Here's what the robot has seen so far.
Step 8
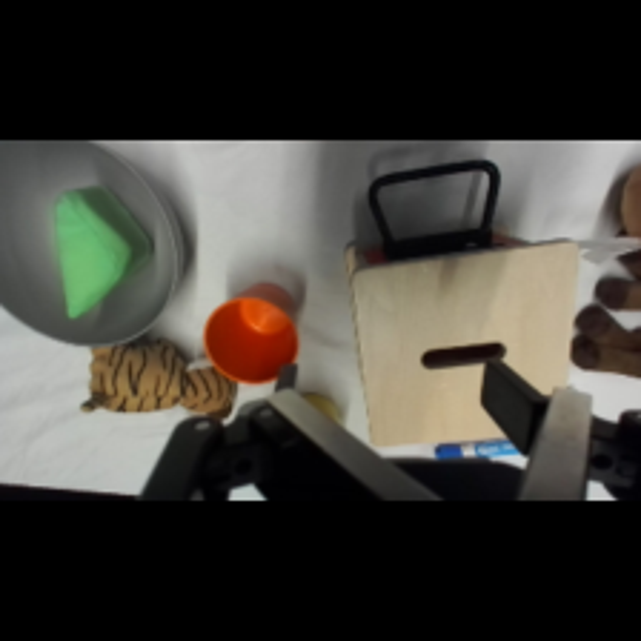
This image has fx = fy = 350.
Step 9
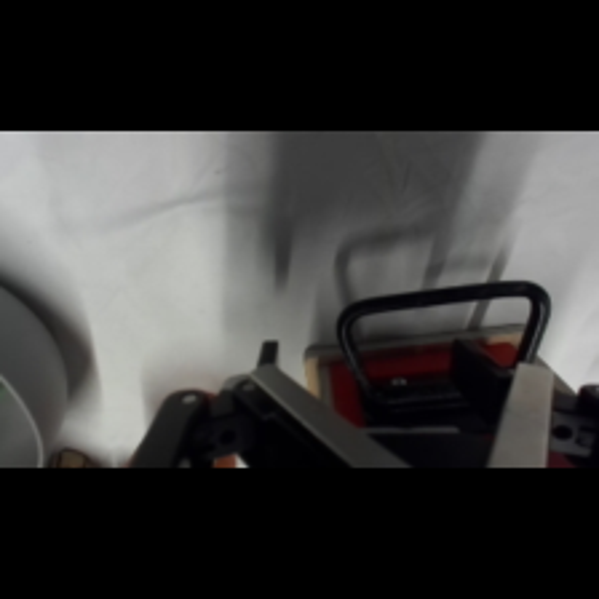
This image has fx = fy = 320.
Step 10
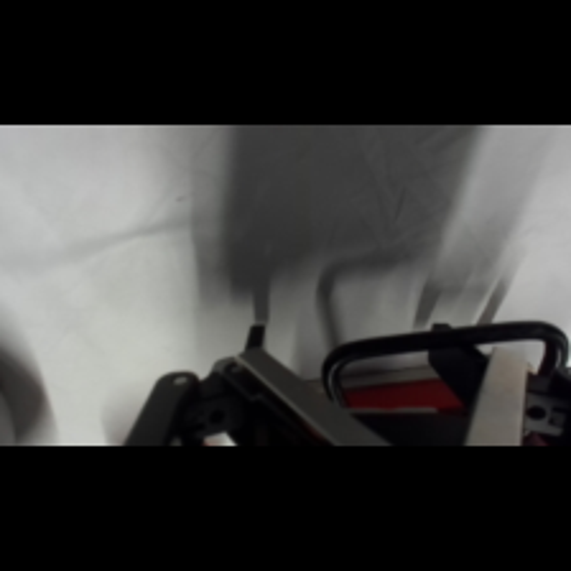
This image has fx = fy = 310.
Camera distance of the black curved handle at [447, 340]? 12.4 centimetres
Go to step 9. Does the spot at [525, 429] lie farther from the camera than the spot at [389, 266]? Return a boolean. false
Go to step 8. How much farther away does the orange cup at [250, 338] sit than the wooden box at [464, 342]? 9.9 centimetres
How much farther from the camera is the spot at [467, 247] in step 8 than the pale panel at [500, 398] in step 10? 19.2 centimetres
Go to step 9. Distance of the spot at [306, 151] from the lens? 16.7 centimetres
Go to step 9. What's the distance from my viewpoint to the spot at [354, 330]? 22.0 centimetres
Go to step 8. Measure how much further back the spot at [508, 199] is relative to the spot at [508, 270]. 8.5 centimetres
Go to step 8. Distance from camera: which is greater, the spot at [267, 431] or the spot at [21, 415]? the spot at [21, 415]
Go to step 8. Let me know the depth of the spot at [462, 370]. 27.0 centimetres
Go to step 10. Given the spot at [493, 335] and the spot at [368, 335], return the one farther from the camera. the spot at [368, 335]
